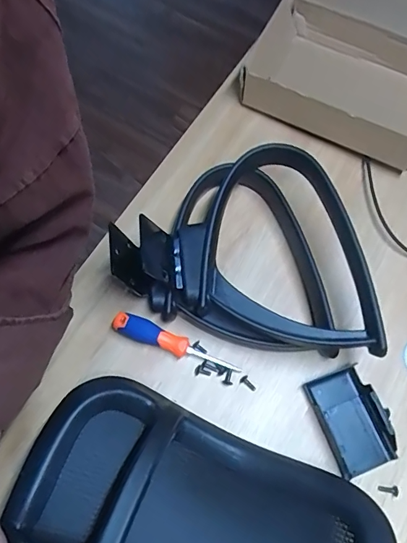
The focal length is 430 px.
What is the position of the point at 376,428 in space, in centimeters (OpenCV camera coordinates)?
(22.9, 20.8, 57.5)

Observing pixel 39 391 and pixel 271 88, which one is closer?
pixel 39 391

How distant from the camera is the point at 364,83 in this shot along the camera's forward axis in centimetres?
85.3

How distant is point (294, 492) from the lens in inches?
19.80

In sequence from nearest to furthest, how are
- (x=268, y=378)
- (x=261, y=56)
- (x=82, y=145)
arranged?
1. (x=82, y=145)
2. (x=268, y=378)
3. (x=261, y=56)

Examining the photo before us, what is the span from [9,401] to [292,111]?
0.618m

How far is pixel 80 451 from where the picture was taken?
20.60 inches

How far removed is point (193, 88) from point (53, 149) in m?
1.583

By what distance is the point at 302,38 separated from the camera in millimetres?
843

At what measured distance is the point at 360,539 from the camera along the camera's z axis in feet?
1.472

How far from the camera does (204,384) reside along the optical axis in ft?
1.956

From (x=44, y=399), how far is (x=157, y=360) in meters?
0.157

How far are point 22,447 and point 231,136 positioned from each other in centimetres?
53.6

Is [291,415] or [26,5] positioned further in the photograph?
[291,415]

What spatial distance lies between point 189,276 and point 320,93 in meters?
0.367

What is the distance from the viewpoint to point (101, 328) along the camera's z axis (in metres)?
0.616

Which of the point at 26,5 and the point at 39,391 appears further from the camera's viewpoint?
the point at 39,391

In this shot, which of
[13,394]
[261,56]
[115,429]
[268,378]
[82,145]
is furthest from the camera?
[261,56]

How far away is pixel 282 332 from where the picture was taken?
56.3 centimetres

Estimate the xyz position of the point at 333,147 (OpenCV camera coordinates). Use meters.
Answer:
(0.223, -0.213, 0.744)

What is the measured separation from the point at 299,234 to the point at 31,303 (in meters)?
0.409

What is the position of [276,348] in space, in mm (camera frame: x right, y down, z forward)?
(99, 104, 583)

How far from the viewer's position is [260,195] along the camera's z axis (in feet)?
2.294
